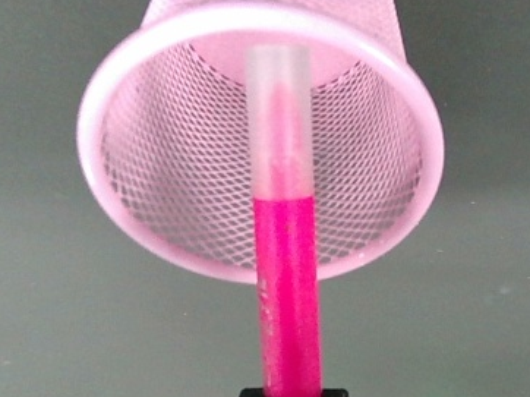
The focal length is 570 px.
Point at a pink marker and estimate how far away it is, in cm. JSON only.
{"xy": [278, 68], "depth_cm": 12.9}
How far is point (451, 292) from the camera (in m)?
0.346
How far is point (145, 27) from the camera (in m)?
0.115
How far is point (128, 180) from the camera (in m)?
0.155
